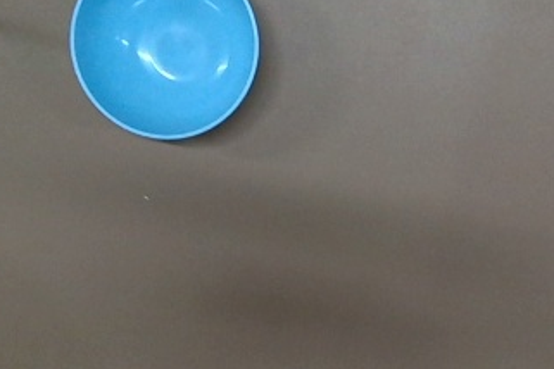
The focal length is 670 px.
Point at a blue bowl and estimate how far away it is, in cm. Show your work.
Position in the image: (166, 38)
Edges: (71, 43), (258, 43)
Size in the image = 258 - 71 = 187 px
Actual size: about 13.3 cm
Depth = focal length * actual size / size in the image = 670 * 13.3 / 187 = 47.7 cm
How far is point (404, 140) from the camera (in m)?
0.527
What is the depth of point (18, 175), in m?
0.538
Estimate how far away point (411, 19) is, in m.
0.512
